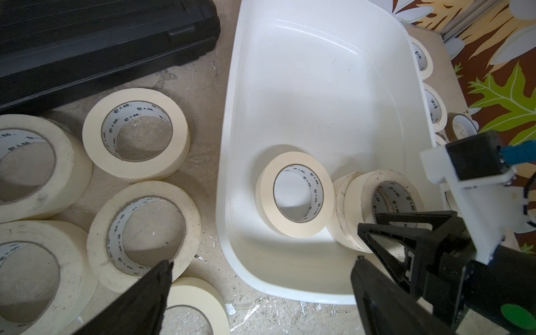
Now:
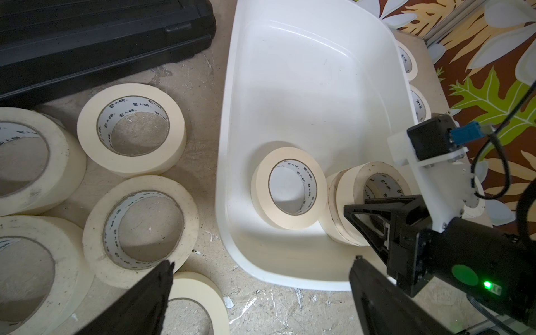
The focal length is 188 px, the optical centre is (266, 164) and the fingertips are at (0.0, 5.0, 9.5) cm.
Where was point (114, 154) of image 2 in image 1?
[117, 160]
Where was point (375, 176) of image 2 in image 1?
[383, 184]
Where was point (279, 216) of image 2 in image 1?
[284, 223]
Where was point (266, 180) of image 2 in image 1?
[271, 186]
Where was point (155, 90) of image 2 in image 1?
[159, 94]
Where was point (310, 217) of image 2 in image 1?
[316, 224]
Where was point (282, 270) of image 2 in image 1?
[285, 281]
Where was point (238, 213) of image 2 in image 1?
[241, 219]
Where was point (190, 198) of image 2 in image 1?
[192, 204]
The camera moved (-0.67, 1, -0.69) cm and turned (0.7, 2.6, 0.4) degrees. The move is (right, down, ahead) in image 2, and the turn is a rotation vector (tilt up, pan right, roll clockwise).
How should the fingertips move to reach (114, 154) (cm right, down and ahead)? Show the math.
Match in image 1: (117, 160)
Lens distortion: small
Without the rotation = (117, 160) rotated by (-0.7, -2.6, -0.4) degrees = (103, 163)
Parallax in x = 103 − 114 = -11 px
Pixels from centre = 103 − 266 = -163 px
Depth = (focal length × move right − pixels from centre × move ahead) / parallax = (188 × (-0.67) − (-163) × (-0.69)) / (-11) = (-125.96 − 112.47) / (-11) = -238.43 / (-11) = 21.7 cm
Right of the camera = (x − centre x) × depth / focal length = (114 − 266) × 21.7 / 188 = -17.5 cm
Down from the camera = (y − centre y) × depth / focal length = (154 − 164) × 21.7 / 188 = -1.2 cm
From the fingertips = (right, down, depth) − fingertips = (-17.5, -1.2, 21.7) − (0.0, 5.0, 9.5) = (-17.5, -6.2, 12.2) cm
Between the fingers? no
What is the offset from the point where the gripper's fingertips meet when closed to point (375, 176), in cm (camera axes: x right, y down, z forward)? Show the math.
Match in image 1: (383, 184)
Lens distortion: small
Without the rotation = (383, 184) rotated by (-0.7, -2.6, -0.4) degrees = (372, 185)
Parallax in y = 185 − 176 = 9 px, too small to triangulate
Depth by eye ≈ 29.5 cm
Right of the camera = (x − centre x) × depth / focal length = (375 − 266) × 29.5 / 188 = 17.1 cm
Down from the camera = (y − centre y) × depth / focal length = (176 − 164) × 29.5 / 188 = 1.9 cm
From the fingertips = (right, down, depth) − fingertips = (17.1, 1.9, 29.5) − (0.0, 5.0, 9.5) = (17.1, -3.1, 20.0) cm
Between the fingers? no
